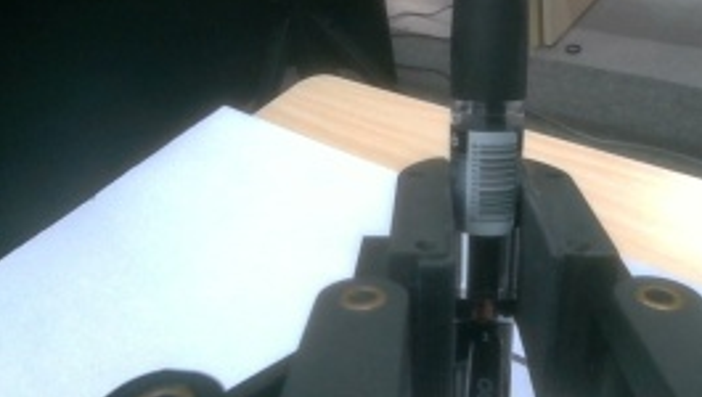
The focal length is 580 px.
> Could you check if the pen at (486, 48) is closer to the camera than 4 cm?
no
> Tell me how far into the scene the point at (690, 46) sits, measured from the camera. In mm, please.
1531 mm
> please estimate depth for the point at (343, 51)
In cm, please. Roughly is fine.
136 cm
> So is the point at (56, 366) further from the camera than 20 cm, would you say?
yes
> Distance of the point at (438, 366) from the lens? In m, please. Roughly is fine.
0.08 m
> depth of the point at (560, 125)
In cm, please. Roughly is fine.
145 cm
